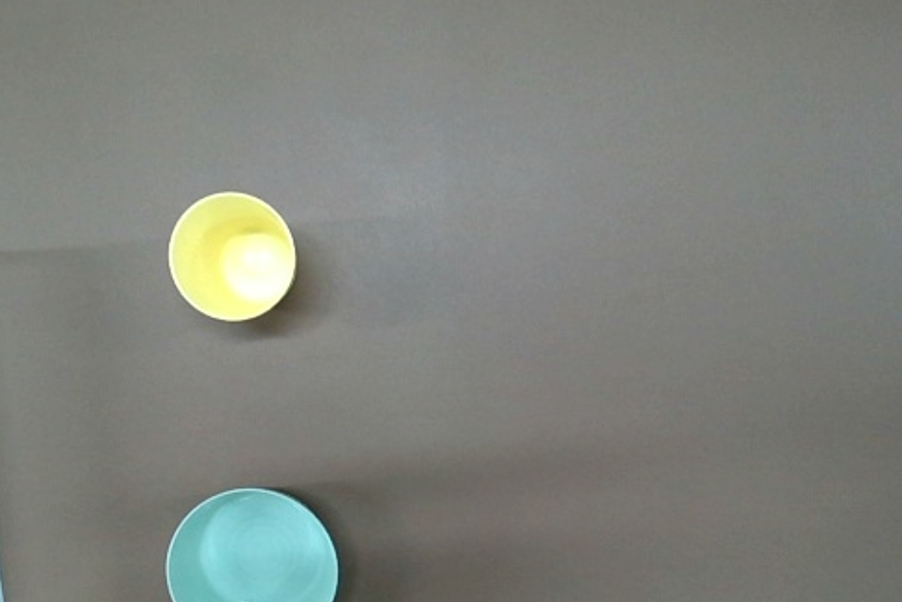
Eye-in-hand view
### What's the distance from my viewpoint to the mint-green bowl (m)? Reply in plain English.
Around 0.547 m.

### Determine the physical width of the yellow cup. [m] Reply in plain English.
It measures about 0.084 m.

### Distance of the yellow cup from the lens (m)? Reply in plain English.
Roughly 0.508 m from the viewpoint.

